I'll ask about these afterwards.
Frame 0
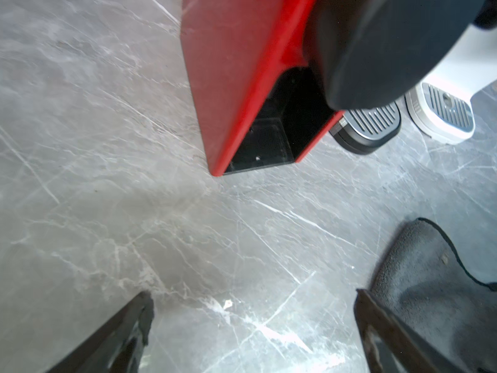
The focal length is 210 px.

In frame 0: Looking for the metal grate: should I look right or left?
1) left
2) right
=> 2
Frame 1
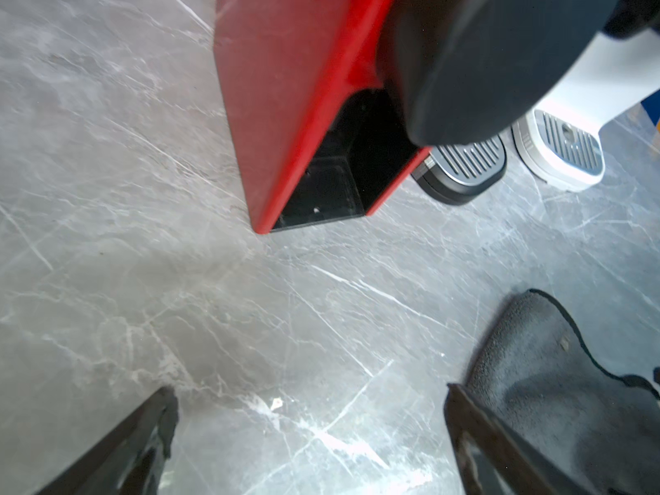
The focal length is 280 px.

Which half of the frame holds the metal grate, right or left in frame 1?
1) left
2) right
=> 2
